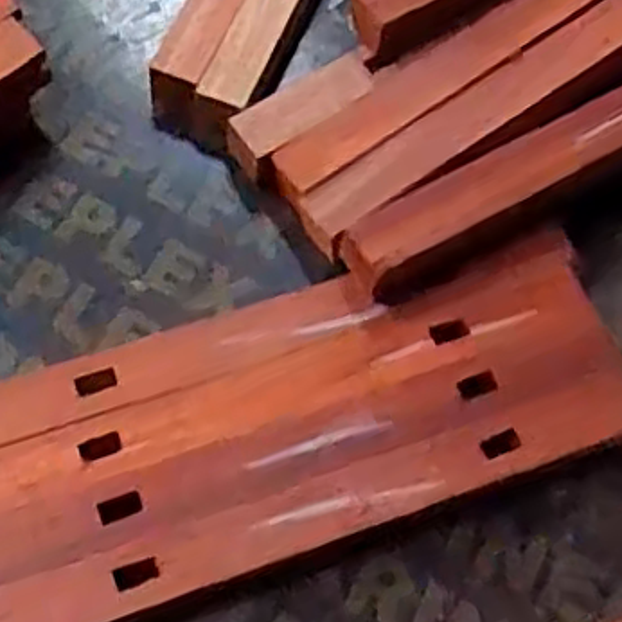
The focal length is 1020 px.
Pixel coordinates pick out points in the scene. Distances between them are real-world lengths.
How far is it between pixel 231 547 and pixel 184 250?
166mm

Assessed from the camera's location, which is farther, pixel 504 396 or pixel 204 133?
pixel 204 133

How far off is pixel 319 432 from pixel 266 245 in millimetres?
115

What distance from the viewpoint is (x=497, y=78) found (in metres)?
0.56

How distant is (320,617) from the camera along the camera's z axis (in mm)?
487

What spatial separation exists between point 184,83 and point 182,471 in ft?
0.73

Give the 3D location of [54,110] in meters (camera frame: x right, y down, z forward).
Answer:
(-0.149, -0.116, 0.578)

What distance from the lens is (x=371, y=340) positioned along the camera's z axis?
513mm

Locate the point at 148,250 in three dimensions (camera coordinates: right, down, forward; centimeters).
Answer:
(-8.9, -3.3, 55.2)

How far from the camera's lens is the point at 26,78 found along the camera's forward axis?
1.737 feet

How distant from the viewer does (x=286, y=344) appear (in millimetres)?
509

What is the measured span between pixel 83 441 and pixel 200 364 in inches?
2.59

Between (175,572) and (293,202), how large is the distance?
19.7 centimetres

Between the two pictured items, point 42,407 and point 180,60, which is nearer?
point 42,407

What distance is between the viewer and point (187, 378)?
49.3 centimetres

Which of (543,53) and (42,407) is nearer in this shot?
(42,407)

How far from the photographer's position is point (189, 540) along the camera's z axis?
46.7 cm

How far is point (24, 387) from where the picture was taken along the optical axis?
484 millimetres

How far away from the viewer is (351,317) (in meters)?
0.52

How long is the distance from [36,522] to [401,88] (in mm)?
297

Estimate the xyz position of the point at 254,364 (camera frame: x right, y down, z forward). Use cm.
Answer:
(-2.8, 2.6, 50.2)
